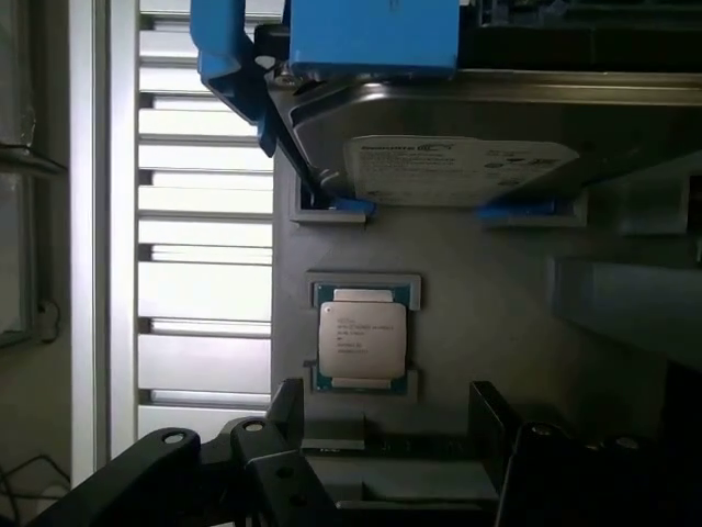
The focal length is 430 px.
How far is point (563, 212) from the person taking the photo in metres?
0.19

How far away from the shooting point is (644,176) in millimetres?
204

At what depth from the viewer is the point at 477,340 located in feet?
0.73

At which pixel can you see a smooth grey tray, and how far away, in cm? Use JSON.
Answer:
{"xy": [495, 329], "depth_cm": 22.2}

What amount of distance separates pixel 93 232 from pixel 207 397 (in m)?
0.11

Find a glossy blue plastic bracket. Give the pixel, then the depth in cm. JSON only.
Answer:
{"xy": [362, 33], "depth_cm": 6.5}

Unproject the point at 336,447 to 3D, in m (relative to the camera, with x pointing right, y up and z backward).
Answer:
(-0.007, -0.086, -0.207)

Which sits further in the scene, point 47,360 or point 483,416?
point 47,360

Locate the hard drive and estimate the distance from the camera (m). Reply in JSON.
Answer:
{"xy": [460, 164], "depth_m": 0.123}

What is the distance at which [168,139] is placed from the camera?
23.0cm

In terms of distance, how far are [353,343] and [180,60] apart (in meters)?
0.17

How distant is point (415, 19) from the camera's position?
0.07m

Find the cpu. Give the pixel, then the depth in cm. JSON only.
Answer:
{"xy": [362, 339], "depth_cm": 21.1}

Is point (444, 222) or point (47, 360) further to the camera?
point (47, 360)

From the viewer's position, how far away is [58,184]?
3.509ft

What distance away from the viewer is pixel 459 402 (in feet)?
0.74

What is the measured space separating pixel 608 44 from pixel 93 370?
263 millimetres

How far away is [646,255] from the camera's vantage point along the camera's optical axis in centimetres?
21.4

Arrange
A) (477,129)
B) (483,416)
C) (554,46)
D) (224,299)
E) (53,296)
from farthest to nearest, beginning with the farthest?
(53,296) > (224,299) > (483,416) > (477,129) > (554,46)

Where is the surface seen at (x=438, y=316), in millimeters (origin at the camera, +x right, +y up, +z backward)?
(45, -25, -223)
